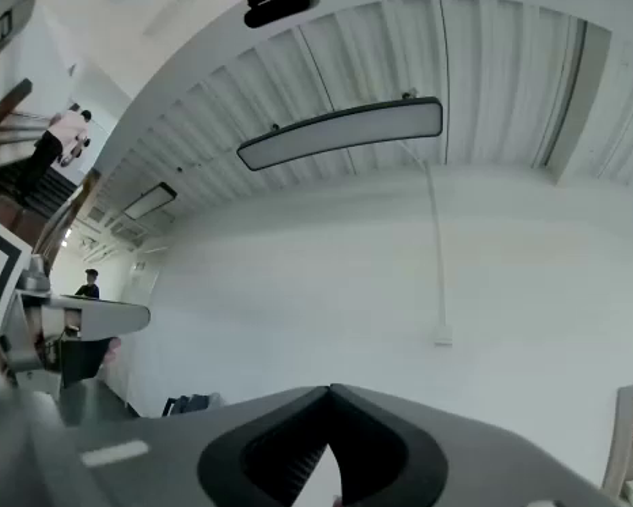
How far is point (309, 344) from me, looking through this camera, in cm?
109.2 centimeters
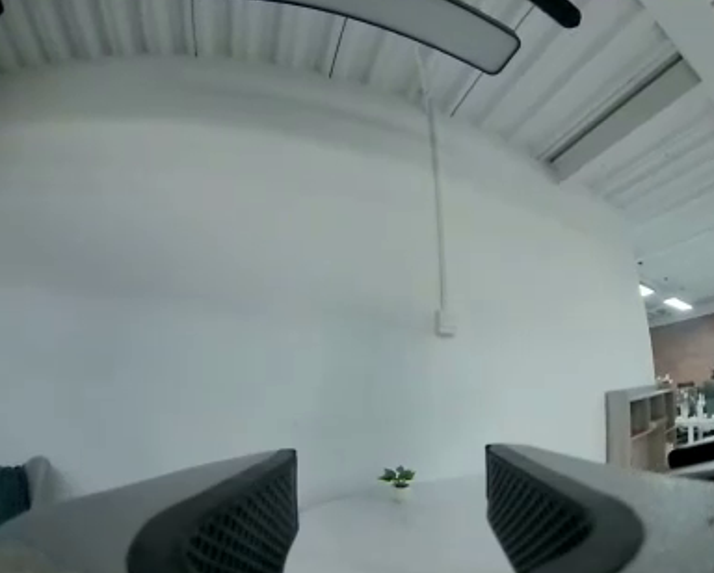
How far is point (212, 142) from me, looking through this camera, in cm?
100.8 centimeters
